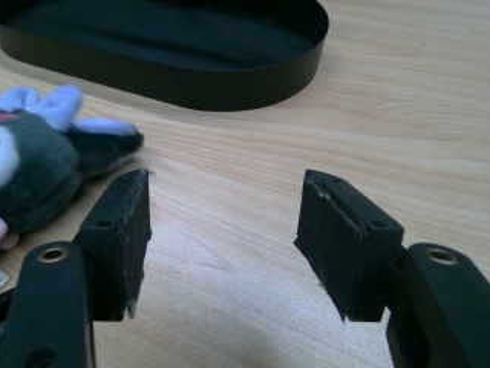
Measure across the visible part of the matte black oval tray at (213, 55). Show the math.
True span ≈ 24.1 cm
Opposite edges: (9, 55), (319, 55)
Span in pixels = 319 - 9 = 310 px
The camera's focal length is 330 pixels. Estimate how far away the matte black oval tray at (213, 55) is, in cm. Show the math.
Distance from the camera = focal length · true span / span in pixels = 330 · 24.1 / 310 = 25.7 cm
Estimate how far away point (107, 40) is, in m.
0.284
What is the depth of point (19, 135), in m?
0.141
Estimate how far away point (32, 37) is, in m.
0.244
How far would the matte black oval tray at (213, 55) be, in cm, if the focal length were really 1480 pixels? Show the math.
Distance from the camera = focal length · true span / span in pixels = 1480 · 24.1 / 310 = 115.1 cm
